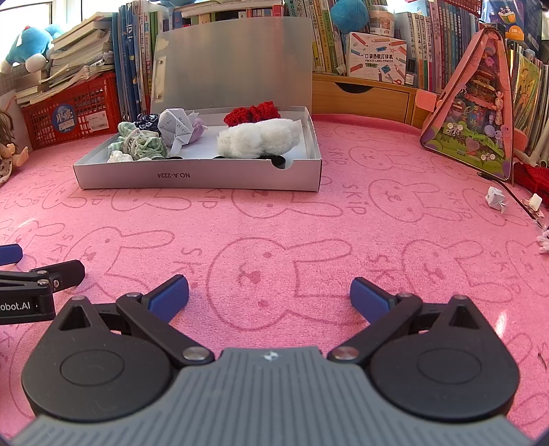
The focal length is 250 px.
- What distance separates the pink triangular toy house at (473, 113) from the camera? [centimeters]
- That's 28.8 cm.
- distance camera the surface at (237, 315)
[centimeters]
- The depth is 14.1 cm.
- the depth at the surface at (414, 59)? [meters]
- 0.381 m, roughly.
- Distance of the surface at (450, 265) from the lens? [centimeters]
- Approximately 16.6 cm.
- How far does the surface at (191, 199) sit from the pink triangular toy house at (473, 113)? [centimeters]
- Straight line: 42.9 cm.
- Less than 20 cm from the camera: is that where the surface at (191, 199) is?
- no
